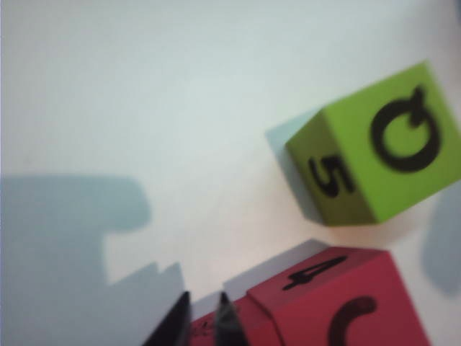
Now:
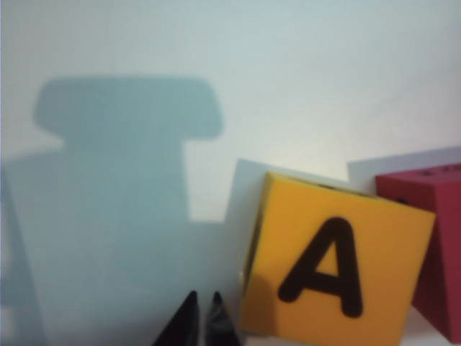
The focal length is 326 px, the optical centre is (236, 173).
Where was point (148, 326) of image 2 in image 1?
out of view
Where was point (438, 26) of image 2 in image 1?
[179, 188]
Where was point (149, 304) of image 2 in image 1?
out of view
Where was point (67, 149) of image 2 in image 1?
out of view
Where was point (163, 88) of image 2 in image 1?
out of view
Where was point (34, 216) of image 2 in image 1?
out of view
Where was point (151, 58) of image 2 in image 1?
out of view
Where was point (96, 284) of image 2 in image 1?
out of view
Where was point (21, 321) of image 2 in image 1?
out of view
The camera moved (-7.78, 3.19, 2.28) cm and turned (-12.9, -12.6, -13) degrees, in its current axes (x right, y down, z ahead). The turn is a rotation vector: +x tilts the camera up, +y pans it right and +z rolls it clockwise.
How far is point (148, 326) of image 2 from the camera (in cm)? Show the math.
Match in image 1: out of view, so can't triangulate
Depth by eye ≈ 15.8 cm
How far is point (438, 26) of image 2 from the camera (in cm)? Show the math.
Match in image 1: (179, 188)
Lens distortion: small
With the camera's turn undone = (179, 188) rotated by (12.9, 12.6, 13) degrees = (257, 109)
Parallax in x = 257 - 438 = -181 px
Pixels from centre = 257 - 236 = 21 px
Depth = (focal length · move right - pixels from centre · move ahead) / parallax = (326 · (-7.78) - 21 · 2.28) / (-181) = (-2536.28 - 47.88) / (-181) = -2584.16 / (-181) = 14.3 cm
